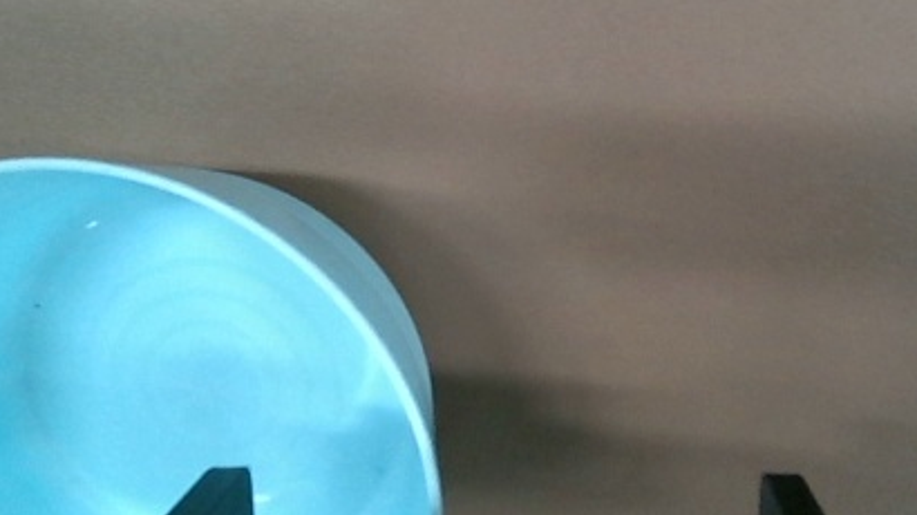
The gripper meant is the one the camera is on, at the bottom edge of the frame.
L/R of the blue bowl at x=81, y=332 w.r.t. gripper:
left
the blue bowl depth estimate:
19 cm
